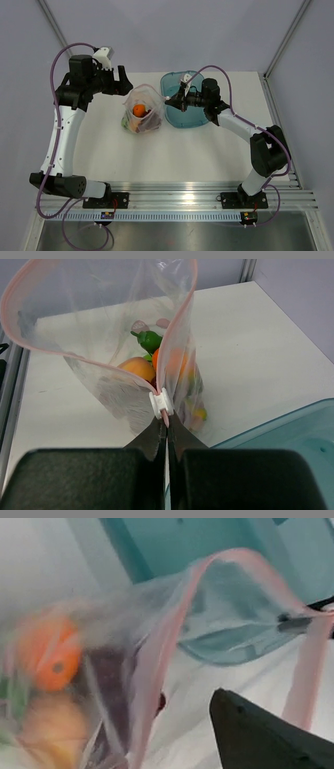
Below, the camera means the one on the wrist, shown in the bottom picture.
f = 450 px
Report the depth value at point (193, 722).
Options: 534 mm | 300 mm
534 mm
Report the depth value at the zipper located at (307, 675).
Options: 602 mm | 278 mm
278 mm
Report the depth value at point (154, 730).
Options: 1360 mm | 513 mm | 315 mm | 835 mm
513 mm
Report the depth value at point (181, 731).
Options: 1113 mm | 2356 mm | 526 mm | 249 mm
526 mm
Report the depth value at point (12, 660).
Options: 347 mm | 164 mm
347 mm
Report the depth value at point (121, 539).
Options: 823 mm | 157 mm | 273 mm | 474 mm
474 mm
